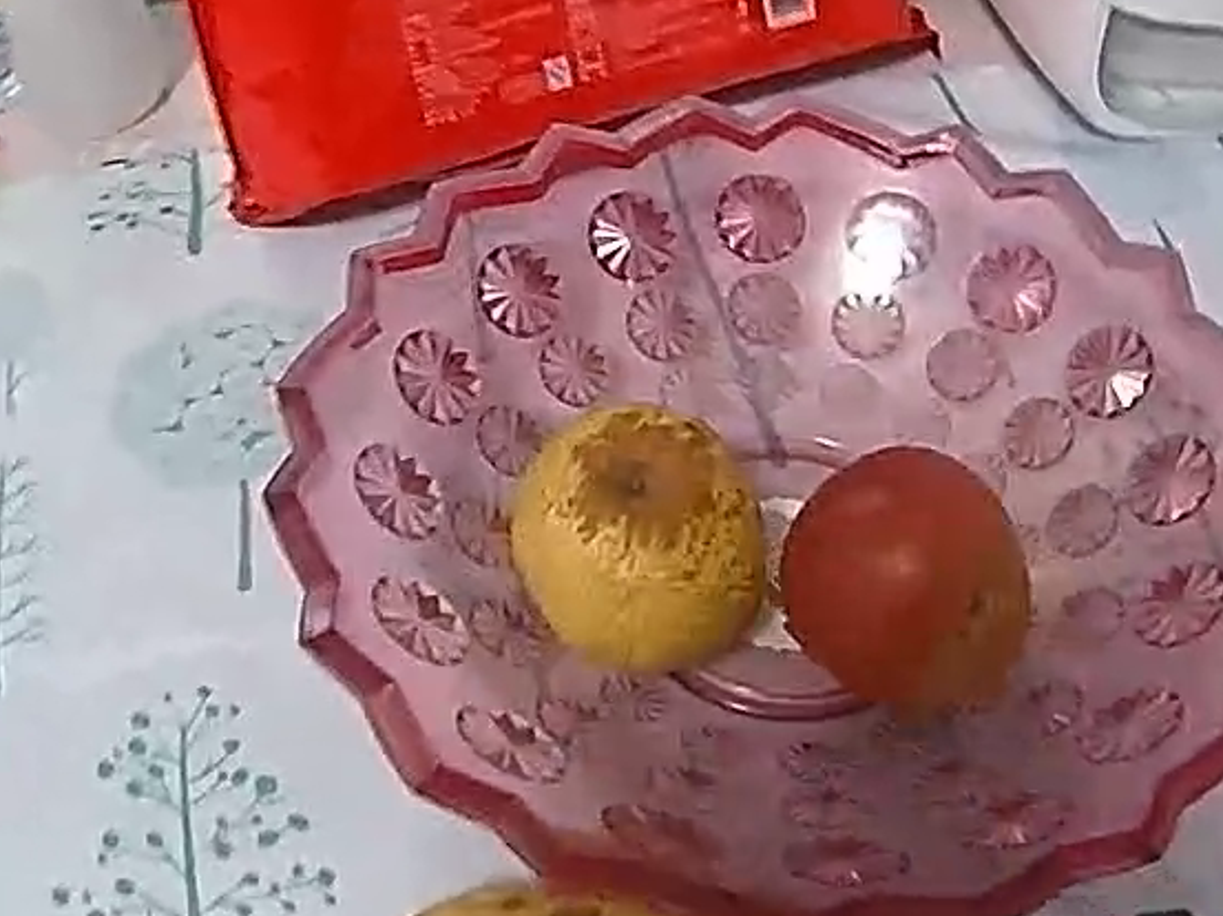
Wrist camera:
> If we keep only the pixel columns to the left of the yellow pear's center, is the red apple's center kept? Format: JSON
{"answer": "no"}
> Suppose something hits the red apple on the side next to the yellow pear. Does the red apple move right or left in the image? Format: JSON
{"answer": "right"}
